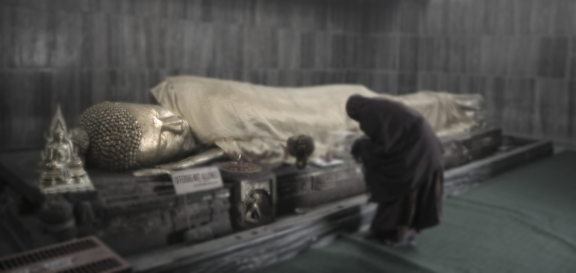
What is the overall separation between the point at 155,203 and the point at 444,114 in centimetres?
326

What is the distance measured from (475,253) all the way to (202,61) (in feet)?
12.8

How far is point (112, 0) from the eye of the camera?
15.6ft

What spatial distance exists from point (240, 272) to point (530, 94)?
5.23 m

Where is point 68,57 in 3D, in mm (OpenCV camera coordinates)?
(-2096, -759, 4512)

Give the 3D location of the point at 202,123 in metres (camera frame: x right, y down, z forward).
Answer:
(-0.54, -0.08, 3.00)

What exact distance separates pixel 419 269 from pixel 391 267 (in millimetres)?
142

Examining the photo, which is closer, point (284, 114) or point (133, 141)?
point (133, 141)

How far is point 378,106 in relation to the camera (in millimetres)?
2529

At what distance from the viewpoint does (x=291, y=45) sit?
21.2 ft

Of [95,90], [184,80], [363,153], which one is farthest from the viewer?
[95,90]

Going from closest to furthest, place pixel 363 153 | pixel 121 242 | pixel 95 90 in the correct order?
pixel 121 242, pixel 363 153, pixel 95 90

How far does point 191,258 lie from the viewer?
207 cm

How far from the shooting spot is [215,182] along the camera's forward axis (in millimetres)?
2412

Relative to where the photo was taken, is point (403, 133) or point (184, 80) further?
point (184, 80)

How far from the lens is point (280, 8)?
6.27 m

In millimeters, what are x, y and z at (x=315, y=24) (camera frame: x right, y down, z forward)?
(384, -1591, 6715)

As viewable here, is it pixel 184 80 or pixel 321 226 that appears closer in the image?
pixel 321 226

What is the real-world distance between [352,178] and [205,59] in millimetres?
3005

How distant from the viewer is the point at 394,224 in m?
2.58

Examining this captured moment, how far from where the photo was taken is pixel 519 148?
489 cm

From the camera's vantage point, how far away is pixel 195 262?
6.82 ft

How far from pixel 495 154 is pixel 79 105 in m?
4.11
